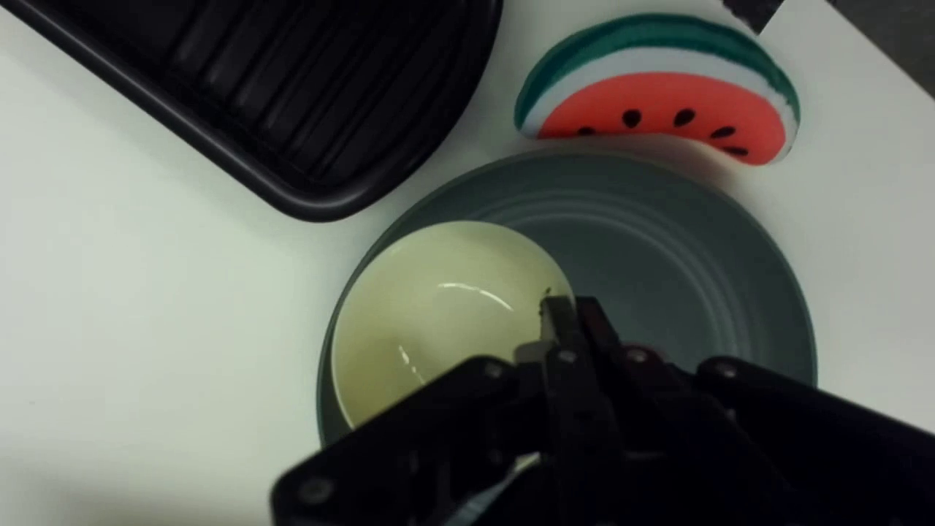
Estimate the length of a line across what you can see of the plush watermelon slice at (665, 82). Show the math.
Physical size: about 12.0 cm
Edge pixels: (535, 67), (798, 99)
Size in pixels = sqrt((798 - 535)^2 + (99 - 67)^2) = 265 px
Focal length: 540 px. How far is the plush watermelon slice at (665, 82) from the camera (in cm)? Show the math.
Depth = focal length * physical size / size in pixels = 540 * 12.0 / 265 = 24.5 cm
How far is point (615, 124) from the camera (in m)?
0.244
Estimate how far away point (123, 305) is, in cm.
29.0
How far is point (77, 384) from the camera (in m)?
0.298
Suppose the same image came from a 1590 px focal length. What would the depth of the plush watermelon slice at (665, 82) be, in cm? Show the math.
Depth = focal length * physical size / size in pixels = 1590 * 12.0 / 265 = 72.0 cm
